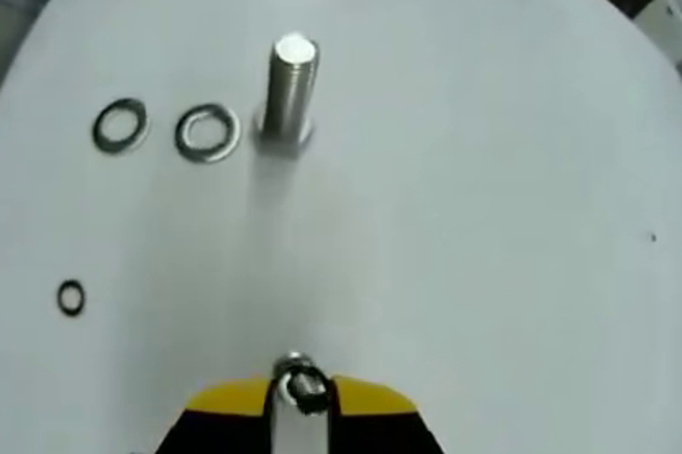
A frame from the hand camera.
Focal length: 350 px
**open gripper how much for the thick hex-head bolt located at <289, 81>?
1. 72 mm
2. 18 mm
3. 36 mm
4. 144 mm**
2. 18 mm

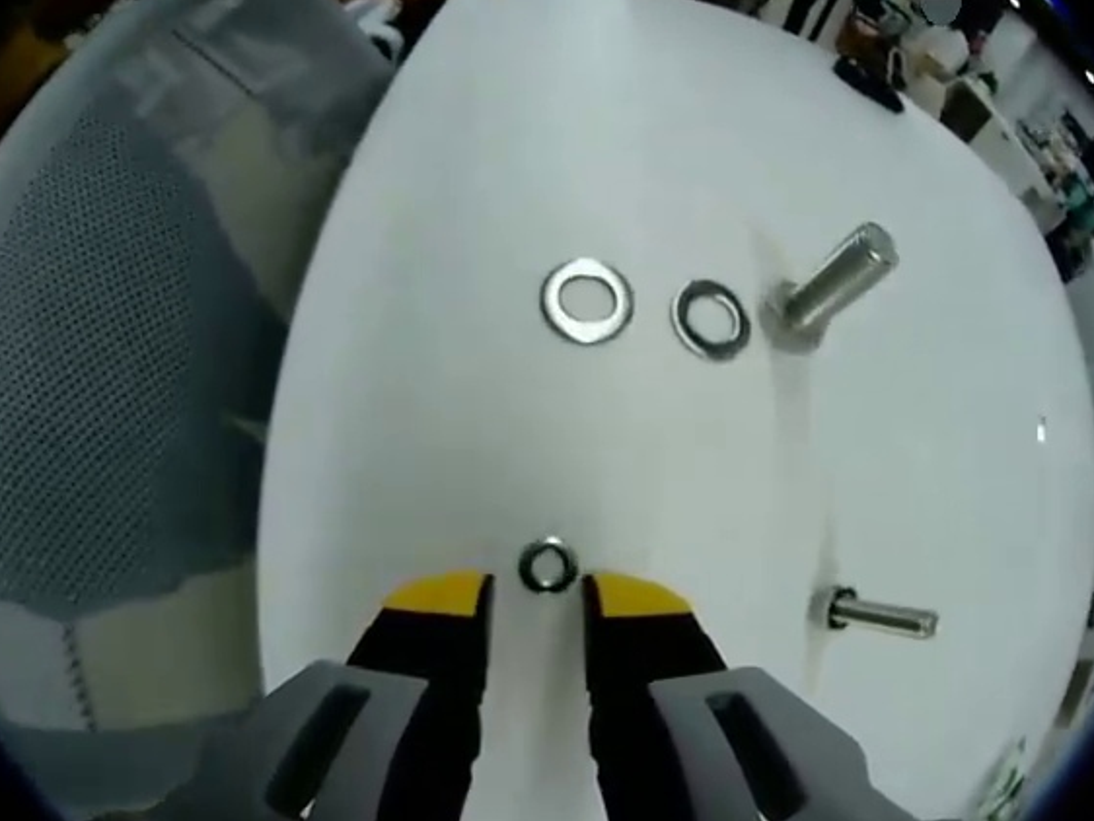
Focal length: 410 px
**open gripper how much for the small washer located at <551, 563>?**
19 mm

